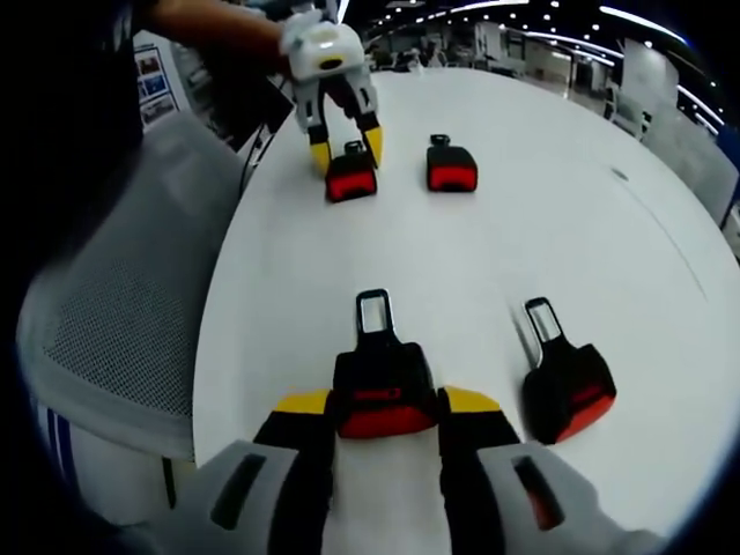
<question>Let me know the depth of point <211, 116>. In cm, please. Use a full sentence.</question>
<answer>In camera coordinates, point <211, 116> has a depth of 82.8 cm.</answer>
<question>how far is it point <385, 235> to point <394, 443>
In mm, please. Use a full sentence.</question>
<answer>The direct distance between point <385, 235> and point <394, 443> works out to 154 mm.</answer>
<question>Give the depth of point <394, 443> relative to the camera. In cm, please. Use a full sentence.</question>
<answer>Point <394, 443> has a depth from the camera of 11.0 cm.</answer>
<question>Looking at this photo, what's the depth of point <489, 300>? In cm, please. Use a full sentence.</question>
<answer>The distance from the camera to point <489, 300> is 15.0 cm.</answer>
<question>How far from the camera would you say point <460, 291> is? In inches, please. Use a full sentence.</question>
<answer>Point <460, 291> is at a depth of 6.2 in.</answer>
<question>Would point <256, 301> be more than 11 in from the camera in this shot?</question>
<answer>nope</answer>
